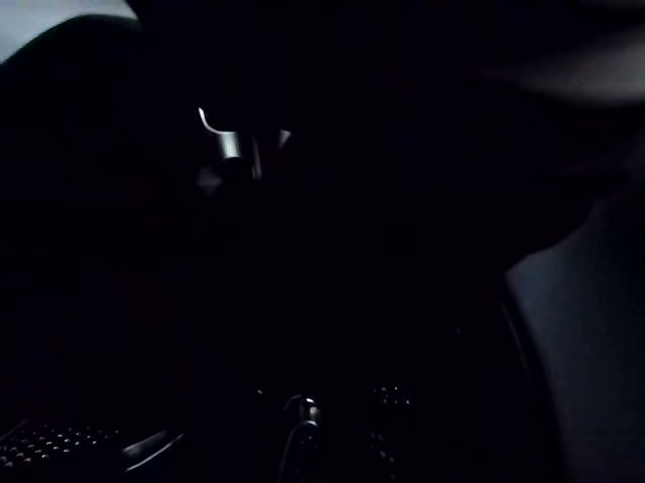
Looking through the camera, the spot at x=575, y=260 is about 187 mm away.
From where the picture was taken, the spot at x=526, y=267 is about 192 mm away.
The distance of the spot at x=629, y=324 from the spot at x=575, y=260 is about 44 mm.
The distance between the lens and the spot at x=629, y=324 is 159 mm.
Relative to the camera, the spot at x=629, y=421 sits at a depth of 146 mm.
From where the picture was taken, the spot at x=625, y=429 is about 145 mm away.
